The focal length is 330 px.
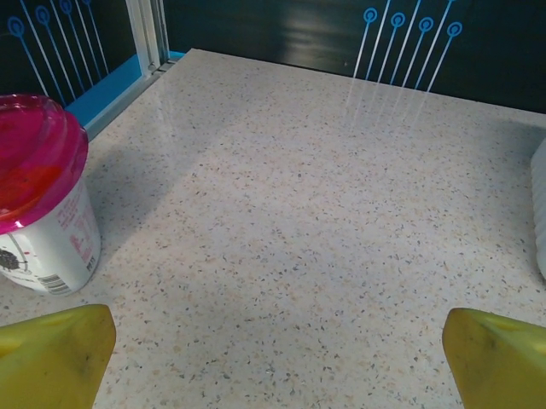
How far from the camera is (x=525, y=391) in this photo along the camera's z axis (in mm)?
65

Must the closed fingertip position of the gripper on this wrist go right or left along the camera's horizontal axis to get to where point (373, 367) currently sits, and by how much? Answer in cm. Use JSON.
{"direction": "right", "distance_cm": 6.3}

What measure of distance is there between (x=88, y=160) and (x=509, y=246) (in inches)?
15.75

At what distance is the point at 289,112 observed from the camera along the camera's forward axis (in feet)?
1.360

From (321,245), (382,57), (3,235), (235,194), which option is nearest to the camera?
(3,235)

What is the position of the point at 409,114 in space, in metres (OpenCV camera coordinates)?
(0.180, -0.118, 0.435)

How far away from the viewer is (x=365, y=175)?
0.341m

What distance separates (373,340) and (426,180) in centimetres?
19.2

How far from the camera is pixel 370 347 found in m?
0.220

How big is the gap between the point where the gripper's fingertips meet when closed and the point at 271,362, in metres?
0.133

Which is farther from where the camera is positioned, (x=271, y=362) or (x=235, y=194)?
(x=235, y=194)

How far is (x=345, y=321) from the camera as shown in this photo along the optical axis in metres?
0.231

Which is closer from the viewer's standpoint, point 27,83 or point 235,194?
point 235,194

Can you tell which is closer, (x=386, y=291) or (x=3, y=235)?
(x=3, y=235)

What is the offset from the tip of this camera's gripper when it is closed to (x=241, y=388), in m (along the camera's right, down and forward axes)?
(-0.020, 0.076, 0.104)

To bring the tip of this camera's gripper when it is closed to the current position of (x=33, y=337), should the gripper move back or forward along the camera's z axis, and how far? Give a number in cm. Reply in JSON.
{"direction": "back", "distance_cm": 2.2}

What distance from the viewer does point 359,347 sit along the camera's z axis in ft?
0.719

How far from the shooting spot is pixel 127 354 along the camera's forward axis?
0.205 m

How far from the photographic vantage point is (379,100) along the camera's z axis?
17.94 inches

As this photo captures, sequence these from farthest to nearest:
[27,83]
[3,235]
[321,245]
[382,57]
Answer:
1. [382,57]
2. [27,83]
3. [321,245]
4. [3,235]

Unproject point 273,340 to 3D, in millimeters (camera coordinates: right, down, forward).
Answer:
(0, 90, 218)

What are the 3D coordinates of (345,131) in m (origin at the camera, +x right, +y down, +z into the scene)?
(0.087, -0.086, 0.394)

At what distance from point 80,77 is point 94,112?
0.043 m

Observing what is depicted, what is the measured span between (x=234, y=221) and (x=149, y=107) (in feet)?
0.679

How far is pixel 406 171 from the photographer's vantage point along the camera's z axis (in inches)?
13.81

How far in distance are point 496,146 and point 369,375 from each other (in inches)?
13.16

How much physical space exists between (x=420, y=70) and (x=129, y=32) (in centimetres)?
42.8
